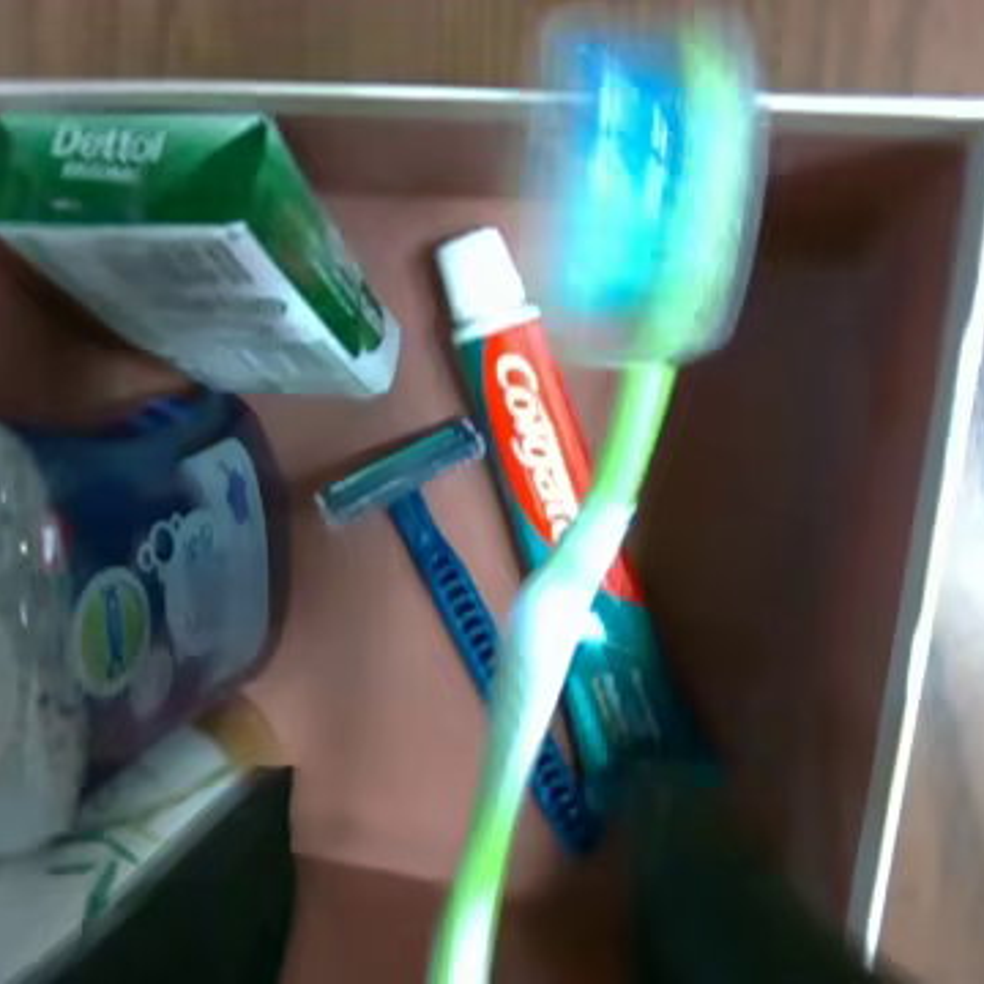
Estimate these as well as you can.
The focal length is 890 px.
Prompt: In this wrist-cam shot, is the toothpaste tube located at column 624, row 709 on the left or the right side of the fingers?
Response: right

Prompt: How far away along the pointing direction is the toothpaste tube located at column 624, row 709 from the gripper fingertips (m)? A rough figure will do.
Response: 0.10 m

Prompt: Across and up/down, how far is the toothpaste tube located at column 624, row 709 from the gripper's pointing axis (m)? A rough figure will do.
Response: 0.05 m to the right, 0.07 m down

